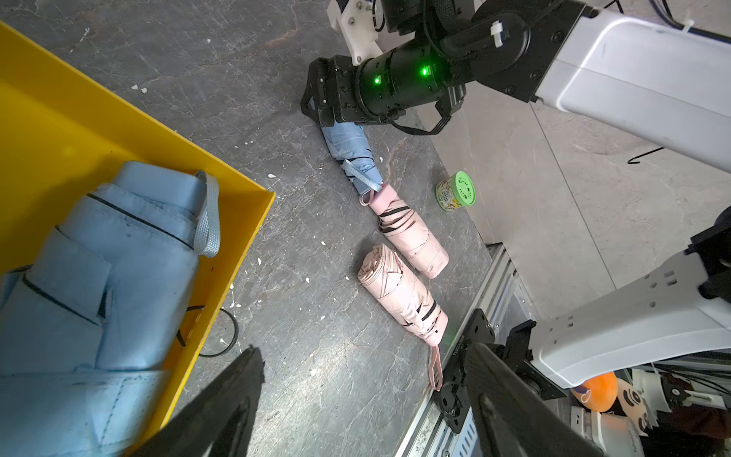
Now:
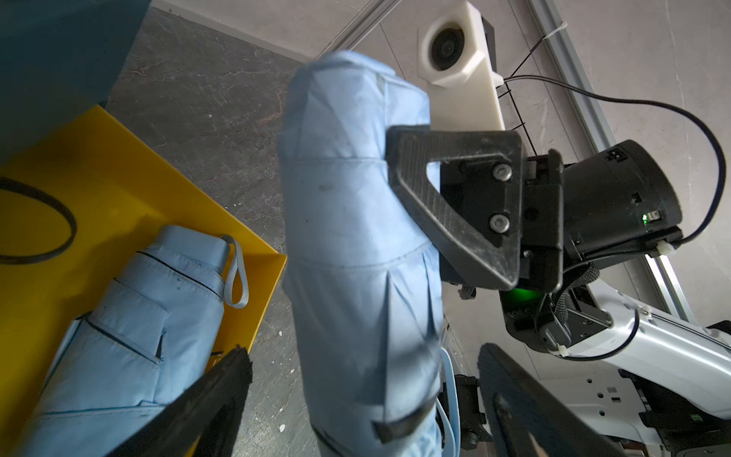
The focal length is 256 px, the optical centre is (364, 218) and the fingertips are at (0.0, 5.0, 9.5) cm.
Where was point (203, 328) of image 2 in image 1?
[164, 281]
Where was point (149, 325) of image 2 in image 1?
[88, 279]
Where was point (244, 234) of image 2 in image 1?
[220, 169]
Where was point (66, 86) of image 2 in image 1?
out of view
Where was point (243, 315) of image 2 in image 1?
[226, 265]
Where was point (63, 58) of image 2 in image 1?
out of view
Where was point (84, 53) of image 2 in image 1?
out of view
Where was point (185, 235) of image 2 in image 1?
[144, 173]
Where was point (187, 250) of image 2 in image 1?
[146, 190]
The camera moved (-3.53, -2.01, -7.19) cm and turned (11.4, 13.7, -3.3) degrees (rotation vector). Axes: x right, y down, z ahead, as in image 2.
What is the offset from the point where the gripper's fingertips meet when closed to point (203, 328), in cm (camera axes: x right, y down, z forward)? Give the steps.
Match in image 1: (164, 281)
Lens distortion: small
Without the rotation = (164, 281) rotated by (-11.4, -13.7, 3.3) degrees = (7, 348)
Disparity in x = 7 - 203 = -196 px
Pixels from centre = 7 - 364 = -357 px
Depth = (focal length · move right - pixels from centre · move ahead) / disparity = (256 · (-3.53) - (-357) · (-7.19)) / (-196) = (-903.68 - 2566.83) / (-196) = -3470.51 / (-196) = 17.7 cm
Right of the camera ≈ -11.2 cm
Down from the camera ≈ 7.1 cm
From the fingertips = (right, down, depth) - fingertips = (-11.2, 7.1, 17.7) - (0.0, 5.0, 9.5) = (-11.2, 2.1, 8.2) cm
Between the fingers? no
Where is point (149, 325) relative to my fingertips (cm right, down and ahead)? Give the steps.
Match in image 1: (88, 279)
Lens distortion: small
Without the rotation = (88, 279) rotated by (-11.4, -13.7, 3.3) degrees = (-141, 349)
Disparity in x = -141 - 149 = -290 px
Pixels from centre = -141 - 364 = -505 px
Depth = (focal length · move right - pixels from centre · move ahead) / disparity = (256 · (-3.53) - (-505) · (-7.19)) / (-290) = (-903.68 - 3630.95) / (-290) = -4534.63 / (-290) = 15.6 cm
Right of the camera ≈ -13.1 cm
Down from the camera ≈ 6.1 cm
From the fingertips = (right, down, depth) - fingertips = (-13.1, 6.1, 15.6) - (0.0, 5.0, 9.5) = (-13.1, 1.1, 6.1) cm
Between the fingers? no
